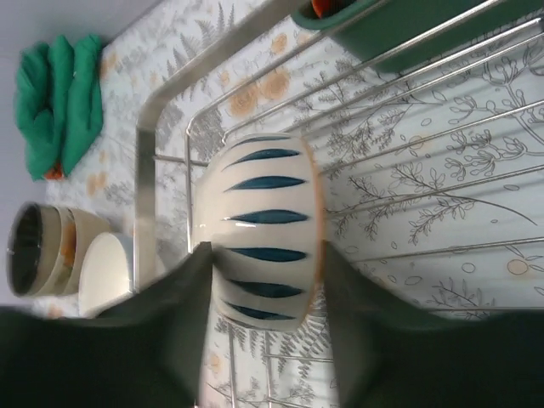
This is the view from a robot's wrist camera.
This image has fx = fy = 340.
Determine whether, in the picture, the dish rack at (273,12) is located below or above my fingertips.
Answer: above
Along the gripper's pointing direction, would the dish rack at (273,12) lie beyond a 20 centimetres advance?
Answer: no
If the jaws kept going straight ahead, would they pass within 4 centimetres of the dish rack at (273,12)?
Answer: no
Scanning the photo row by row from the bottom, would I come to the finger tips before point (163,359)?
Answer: no
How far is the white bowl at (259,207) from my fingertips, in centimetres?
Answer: 2.5 centimetres
